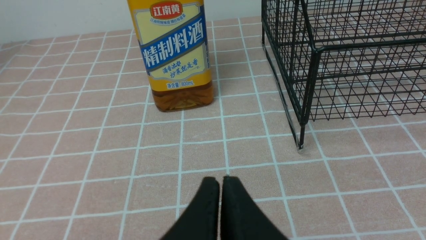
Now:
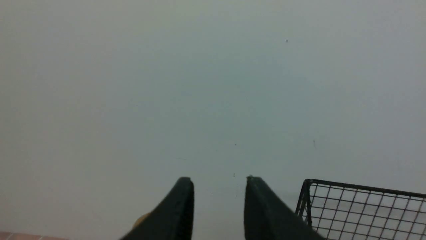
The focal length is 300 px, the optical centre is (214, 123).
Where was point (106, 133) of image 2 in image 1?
out of view
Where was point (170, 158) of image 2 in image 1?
out of view
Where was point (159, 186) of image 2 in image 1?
out of view
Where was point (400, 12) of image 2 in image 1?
out of view
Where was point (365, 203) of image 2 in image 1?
out of view
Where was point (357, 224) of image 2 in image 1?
out of view
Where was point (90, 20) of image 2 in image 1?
out of view
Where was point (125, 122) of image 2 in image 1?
out of view
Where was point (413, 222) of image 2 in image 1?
out of view
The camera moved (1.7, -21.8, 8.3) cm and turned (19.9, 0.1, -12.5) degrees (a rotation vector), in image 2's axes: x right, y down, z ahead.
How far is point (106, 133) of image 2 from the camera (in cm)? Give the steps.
Match in image 1: out of view, so can't triangulate
Estimated depth ≈ 42.8 cm
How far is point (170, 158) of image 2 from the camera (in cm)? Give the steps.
Match in image 1: out of view, so can't triangulate
Estimated depth ≈ 43.9 cm
